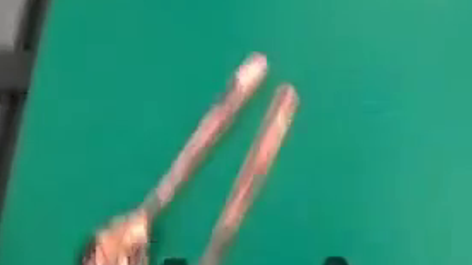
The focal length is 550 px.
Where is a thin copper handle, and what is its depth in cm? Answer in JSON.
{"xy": [250, 76], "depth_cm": 30.3}
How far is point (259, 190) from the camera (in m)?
0.290
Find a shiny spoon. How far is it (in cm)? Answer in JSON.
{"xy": [113, 264], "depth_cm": 29.7}
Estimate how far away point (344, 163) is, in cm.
28.4
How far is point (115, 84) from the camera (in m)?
0.319
